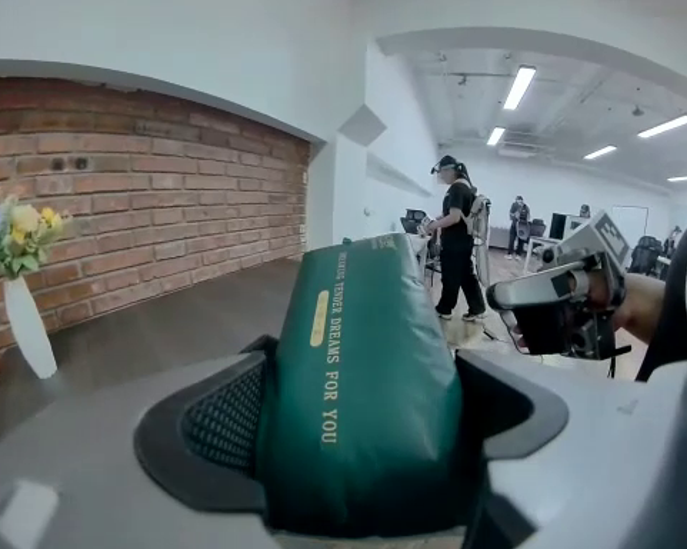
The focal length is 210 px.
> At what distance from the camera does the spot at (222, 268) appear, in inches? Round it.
~33 in
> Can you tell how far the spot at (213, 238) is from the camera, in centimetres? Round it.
~78 cm
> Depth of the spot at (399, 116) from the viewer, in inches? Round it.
~75 in
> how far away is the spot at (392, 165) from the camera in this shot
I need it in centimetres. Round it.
~197 cm
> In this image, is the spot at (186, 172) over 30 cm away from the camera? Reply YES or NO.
YES
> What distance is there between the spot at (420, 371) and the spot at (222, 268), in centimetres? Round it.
~95 cm
